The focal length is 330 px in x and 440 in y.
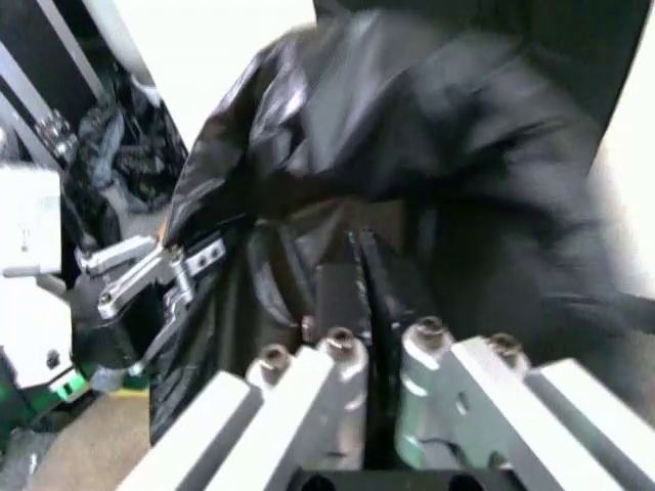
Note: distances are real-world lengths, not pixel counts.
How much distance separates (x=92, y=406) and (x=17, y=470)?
5.87 inches

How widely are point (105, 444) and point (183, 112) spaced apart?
49.6 centimetres

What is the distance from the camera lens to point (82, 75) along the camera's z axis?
955 mm

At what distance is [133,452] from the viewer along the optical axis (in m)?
0.56

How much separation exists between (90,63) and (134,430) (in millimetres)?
858

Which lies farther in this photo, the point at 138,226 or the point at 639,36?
the point at 138,226

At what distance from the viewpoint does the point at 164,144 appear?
0.93m

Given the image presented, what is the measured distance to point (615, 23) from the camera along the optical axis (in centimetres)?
25.3

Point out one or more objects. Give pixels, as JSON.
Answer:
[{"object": "bag", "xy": [409, 134]}]

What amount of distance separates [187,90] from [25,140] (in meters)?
0.57

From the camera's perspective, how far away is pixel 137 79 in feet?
3.33

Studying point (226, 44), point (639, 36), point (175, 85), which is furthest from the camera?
point (175, 85)

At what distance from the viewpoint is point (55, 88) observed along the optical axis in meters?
0.91

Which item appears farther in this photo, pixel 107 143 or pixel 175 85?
pixel 107 143

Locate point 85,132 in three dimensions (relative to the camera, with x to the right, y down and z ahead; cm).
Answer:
(-69.4, -24.9, 96.9)

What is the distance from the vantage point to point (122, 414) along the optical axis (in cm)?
60.2

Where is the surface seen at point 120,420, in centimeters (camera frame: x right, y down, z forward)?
(-36.5, 23.6, 59.5)

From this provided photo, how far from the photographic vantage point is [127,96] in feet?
3.35
